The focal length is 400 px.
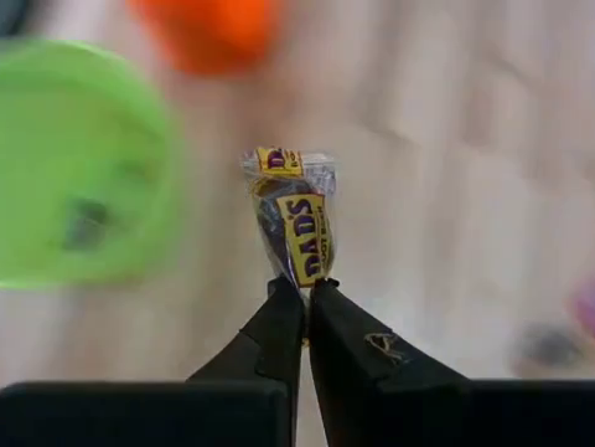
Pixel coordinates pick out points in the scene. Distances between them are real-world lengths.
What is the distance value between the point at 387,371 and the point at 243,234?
0.831 ft

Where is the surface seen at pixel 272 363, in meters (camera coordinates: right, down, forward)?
(-0.004, 0.022, 0.063)

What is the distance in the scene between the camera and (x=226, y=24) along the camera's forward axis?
11.77 inches

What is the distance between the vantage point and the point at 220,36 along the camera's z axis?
0.31m

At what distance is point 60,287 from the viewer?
0.30 m

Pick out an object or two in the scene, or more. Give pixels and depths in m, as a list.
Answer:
- candy [290,221]: 0.107 m

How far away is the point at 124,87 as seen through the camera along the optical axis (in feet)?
0.70

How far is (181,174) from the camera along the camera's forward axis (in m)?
0.32

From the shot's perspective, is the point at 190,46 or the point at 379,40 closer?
the point at 190,46

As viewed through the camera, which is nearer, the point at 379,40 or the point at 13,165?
the point at 13,165

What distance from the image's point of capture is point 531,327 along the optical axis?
289 millimetres

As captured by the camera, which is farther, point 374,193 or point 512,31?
point 512,31

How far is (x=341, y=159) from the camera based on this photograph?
322 mm

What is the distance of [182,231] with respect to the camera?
0.31 meters

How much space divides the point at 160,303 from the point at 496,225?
0.26 metres

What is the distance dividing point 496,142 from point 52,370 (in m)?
0.38

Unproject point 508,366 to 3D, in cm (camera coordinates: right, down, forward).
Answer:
(14.3, 9.8, 28.2)

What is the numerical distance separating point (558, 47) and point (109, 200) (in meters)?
0.39
